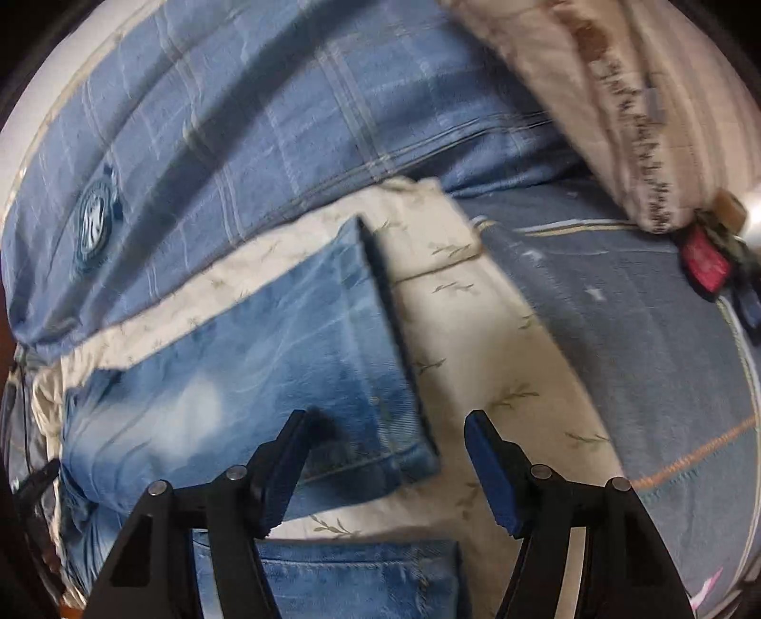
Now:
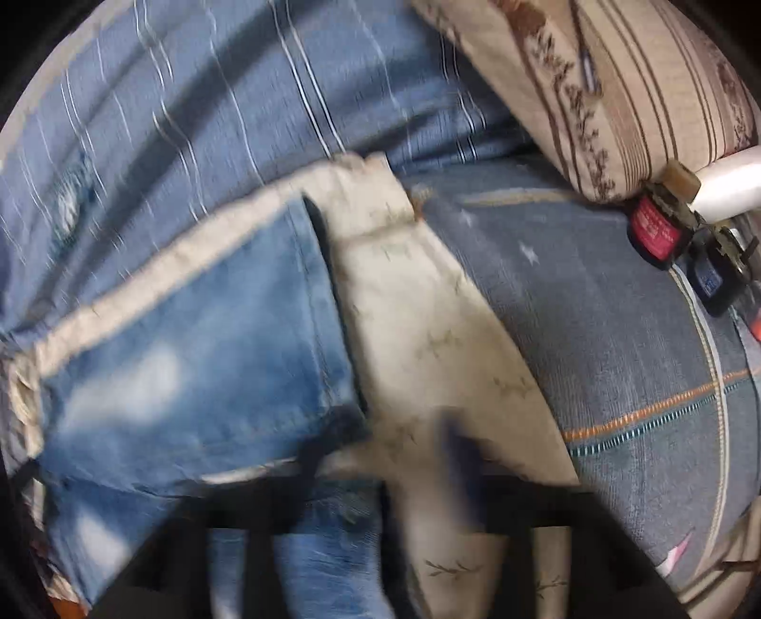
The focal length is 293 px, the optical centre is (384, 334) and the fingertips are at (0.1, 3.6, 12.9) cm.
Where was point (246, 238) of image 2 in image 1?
[292, 267]
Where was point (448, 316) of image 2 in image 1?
[517, 362]
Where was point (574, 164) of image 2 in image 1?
[633, 195]
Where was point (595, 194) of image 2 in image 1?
[652, 226]
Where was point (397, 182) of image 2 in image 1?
[456, 212]
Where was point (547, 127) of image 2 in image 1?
[607, 155]
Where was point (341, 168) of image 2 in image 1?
[393, 195]
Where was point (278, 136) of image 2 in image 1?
[320, 157]
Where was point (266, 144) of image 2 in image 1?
[307, 166]
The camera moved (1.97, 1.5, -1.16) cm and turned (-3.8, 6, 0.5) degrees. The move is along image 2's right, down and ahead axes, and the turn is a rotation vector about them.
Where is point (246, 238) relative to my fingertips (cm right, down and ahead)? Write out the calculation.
Match in image 1: (292, 267)
Lens distortion: too large to triangulate
Depth ≈ 20.3 cm
Right of the camera ≈ -10.8 cm
Down from the camera ≈ -7.6 cm
From the fingertips = (right, down, depth) - fingertips = (-10.8, -7.6, 20.3) - (0.1, 3.6, 12.9) = (-10.9, -11.2, 7.4) cm
If I closed now, would that point be between the fingertips? no
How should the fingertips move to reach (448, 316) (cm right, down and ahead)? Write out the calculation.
Match in image 1: (517, 362)
Lens distortion: too large to triangulate
Depth ≈ 15.9 cm
Right of the camera = (x - centre x) * depth / focal length = (448 - 384) * 15.9 / 293 = 3.5 cm
Down from the camera = (y - centre y) * depth / focal length = (316 - 334) * 15.9 / 293 = -1.0 cm
From the fingertips = (right, down, depth) - fingertips = (3.5, -1.0, 15.9) - (0.1, 3.6, 12.9) = (3.4, -4.6, 3.0) cm
If I closed now, would that point be between the fingertips? no
